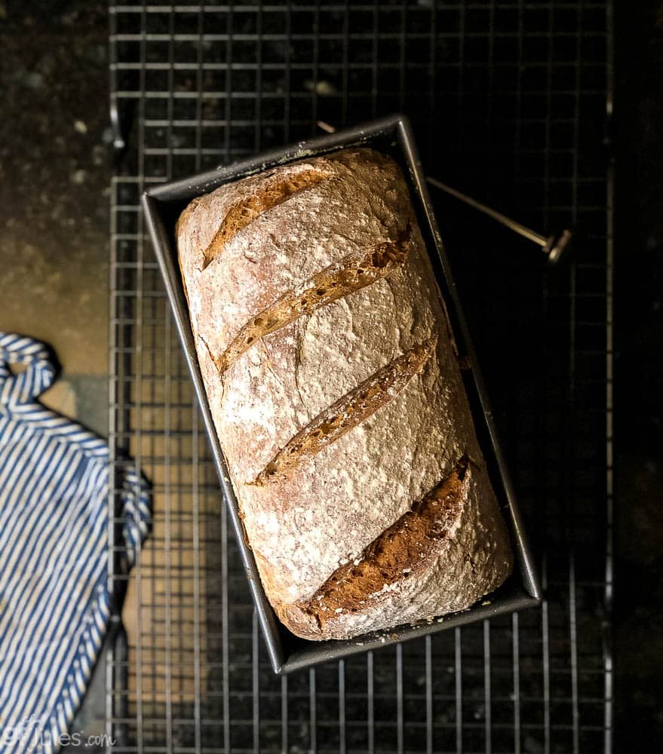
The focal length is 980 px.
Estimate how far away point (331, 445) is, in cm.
42.5
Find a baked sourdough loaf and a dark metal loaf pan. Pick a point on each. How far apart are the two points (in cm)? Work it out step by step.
Baked sourdough loaf: pixel (339, 397), depth ≈ 42.5 cm
Dark metal loaf pan: pixel (165, 251), depth ≈ 47.0 cm
Gap across the image ≈ 10.8 cm
Depth gap = 47.0 - 42.5 = 4.5 cm
Distance = √(gap across the image² + depth gap²) = √(10.8² + 4.5²) = 11.7 cm
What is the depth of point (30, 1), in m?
0.577
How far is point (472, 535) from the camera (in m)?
0.439
